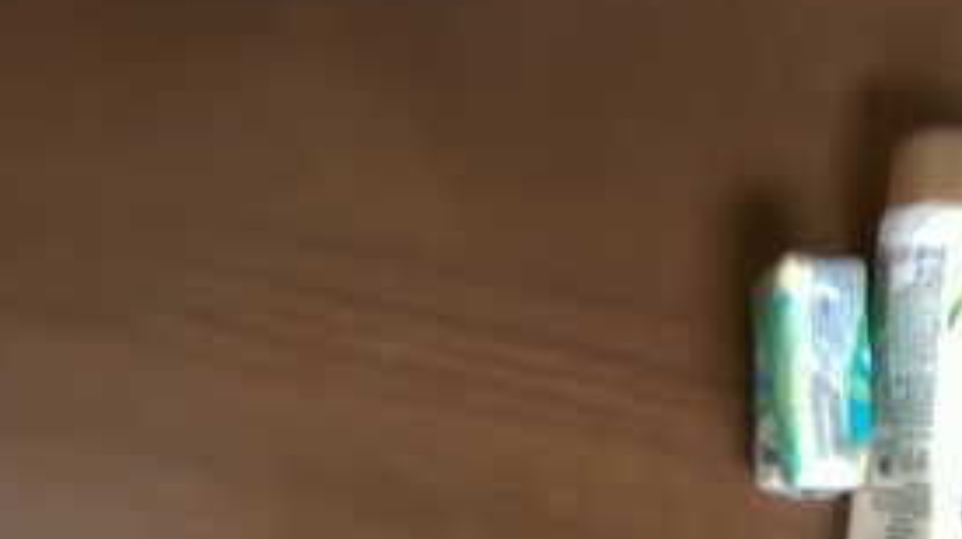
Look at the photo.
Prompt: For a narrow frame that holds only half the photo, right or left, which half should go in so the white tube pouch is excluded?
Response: Left.

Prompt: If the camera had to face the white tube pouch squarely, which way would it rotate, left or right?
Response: Right.

